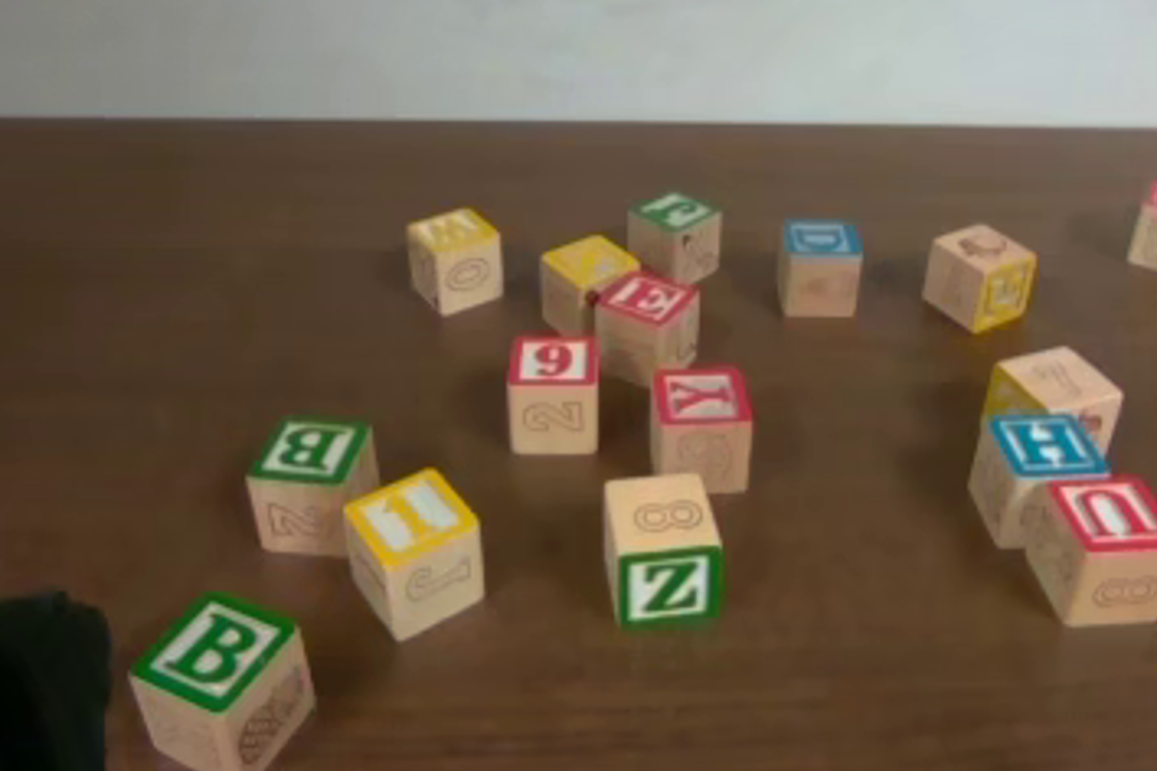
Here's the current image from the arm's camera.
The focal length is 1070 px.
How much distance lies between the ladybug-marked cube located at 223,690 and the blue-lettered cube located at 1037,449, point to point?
About 0.241 m.
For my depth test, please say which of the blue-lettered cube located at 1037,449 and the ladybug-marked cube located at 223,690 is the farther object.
Looks like the blue-lettered cube.
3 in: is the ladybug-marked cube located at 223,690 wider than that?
no
